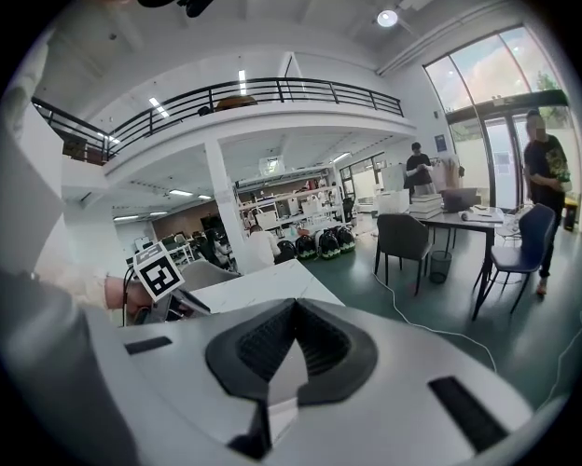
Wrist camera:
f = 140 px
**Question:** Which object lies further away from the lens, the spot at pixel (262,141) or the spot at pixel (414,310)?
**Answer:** spot at pixel (262,141)

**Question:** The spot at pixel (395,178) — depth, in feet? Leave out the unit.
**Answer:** 12.5

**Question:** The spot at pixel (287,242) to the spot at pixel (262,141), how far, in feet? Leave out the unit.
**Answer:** 8.0

